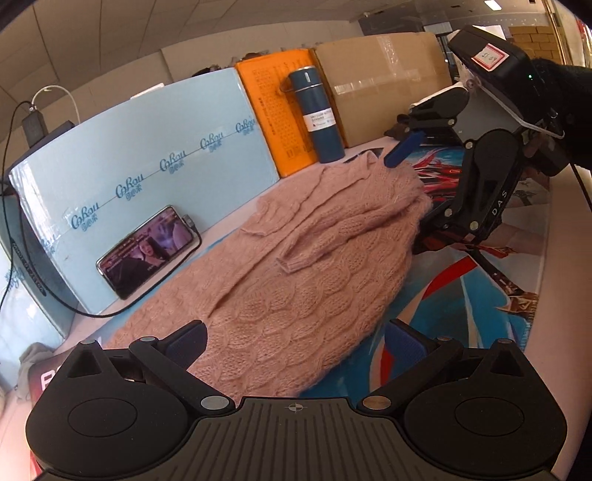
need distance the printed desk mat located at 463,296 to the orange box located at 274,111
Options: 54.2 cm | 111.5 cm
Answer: 54.2 cm
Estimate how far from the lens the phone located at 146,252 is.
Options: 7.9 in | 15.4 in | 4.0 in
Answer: 15.4 in
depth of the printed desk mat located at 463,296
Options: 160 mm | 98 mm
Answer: 160 mm
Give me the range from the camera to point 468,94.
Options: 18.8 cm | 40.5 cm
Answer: 18.8 cm
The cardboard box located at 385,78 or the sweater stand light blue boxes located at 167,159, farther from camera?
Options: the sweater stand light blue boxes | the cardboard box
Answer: the cardboard box
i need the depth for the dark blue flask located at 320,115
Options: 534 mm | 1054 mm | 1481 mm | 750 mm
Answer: 534 mm
